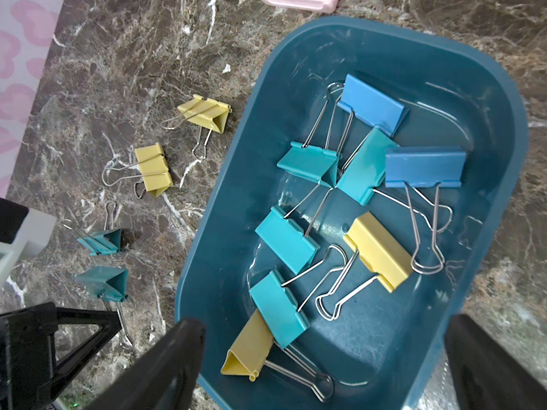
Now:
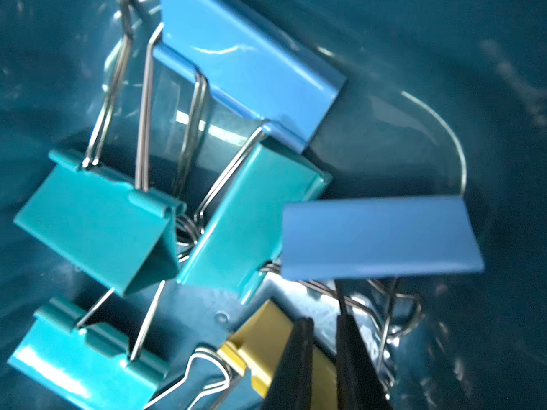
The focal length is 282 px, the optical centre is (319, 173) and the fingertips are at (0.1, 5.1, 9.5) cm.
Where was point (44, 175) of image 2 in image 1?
[288, 150]
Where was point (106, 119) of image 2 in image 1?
[314, 131]
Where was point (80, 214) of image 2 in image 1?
[300, 159]
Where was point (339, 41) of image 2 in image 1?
[406, 96]
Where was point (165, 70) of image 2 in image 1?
[340, 110]
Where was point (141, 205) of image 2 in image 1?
[326, 153]
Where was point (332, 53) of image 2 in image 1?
[404, 100]
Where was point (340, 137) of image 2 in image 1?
[412, 133]
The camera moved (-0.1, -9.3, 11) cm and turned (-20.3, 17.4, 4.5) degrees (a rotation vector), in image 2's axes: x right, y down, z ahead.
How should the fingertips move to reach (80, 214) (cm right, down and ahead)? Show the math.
Same point in image 1: (300, 159)
Lens distortion: small
Without the rotation = (300, 159) rotated by (20.3, -17.4, -4.5) degrees = (197, 52)
Disparity in y = 52 - 214 = -162 px
Pixels from centre = 52 - 173 = -121 px
Depth = (focal length * move down - pixels from centre * move ahead) / disparity = (282 * (-9.3) - (-121) * 11) / (-162) = (-2622.6 - (-1331)) / (-162) = -1291.6 / (-162) = 8.0 cm
Right of the camera = (x - centre x) * depth / focal length = (80 - 319) * 8.0 / 282 = -6.8 cm
Down from the camera = (y - centre y) * depth / focal length = (214 - 173) * 8.0 / 282 = 1.2 cm
Offset = (right, down, depth) - fingertips = (-6.8, 1.2, 8.0) - (0.1, 5.1, 9.5) = (-6.9, -3.9, -1.5) cm
Is that point where the fingertips would close? no
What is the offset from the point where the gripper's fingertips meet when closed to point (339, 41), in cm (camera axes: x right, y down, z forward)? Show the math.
Same point in image 1: (406, 96)
Lens distortion: small, but non-square pixels can throw off triangulation
Depth: about 7.9 cm
Right of the camera: about 0.6 cm
Down from the camera: about -3.4 cm
Offset = (right, down, depth) - fingertips = (0.6, -3.4, 7.9) - (0.1, 5.1, 9.5) = (0.5, -8.5, -1.6) cm
Is that point where the fingertips would close? no
